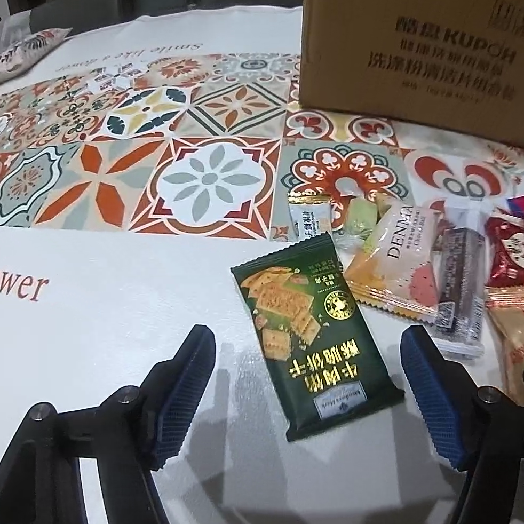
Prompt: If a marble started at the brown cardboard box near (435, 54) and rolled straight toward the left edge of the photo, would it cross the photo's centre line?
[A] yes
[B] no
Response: A

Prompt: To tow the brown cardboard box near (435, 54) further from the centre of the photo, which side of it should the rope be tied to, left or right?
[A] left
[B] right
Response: B

